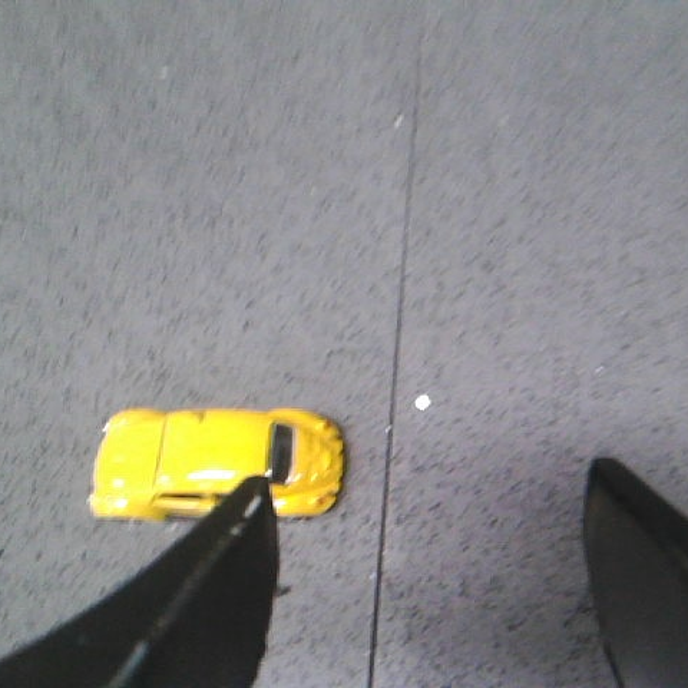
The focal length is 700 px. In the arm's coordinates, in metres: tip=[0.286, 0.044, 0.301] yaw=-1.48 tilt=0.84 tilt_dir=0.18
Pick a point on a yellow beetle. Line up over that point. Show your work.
Yellow beetle: at (165, 462)
Where the gripper would land: (491, 622)
Offset right in the picture ≈ -0.127 m
Offset up in the picture ≈ 0.060 m
Picture right, in the arm's axes = (cos(yaw), sin(yaw)) = (cos(-1.48), sin(-1.48)) = (0.091, -0.996)
Picture up, in the arm's axes = (-sin(yaw), cos(yaw)) = (0.996, 0.091)
Move = offset right × picture right + offset up × picture up = -0.127 × (0.091, -0.996) + 0.060 × (0.996, 0.091) = (0.048, 0.132) m
New position = tip + move = (0.286, 0.044) + (0.048, 0.132) = (0.334, 0.176) m
Distance to move = √(0.048² + 0.132²) = 0.140 m
Already lined up (within 0.02 m)? 0.140 ≥ 0.02, so no
